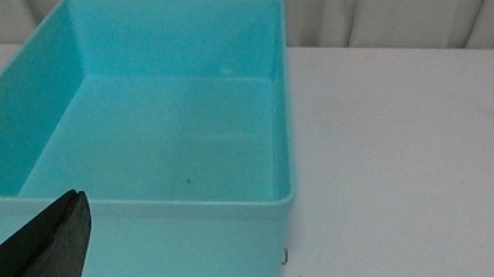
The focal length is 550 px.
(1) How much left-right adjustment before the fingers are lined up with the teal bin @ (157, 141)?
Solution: 9.7 cm left
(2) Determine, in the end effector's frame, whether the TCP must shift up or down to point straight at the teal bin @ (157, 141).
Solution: down
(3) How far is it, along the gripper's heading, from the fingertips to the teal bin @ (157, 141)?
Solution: 34.4 cm
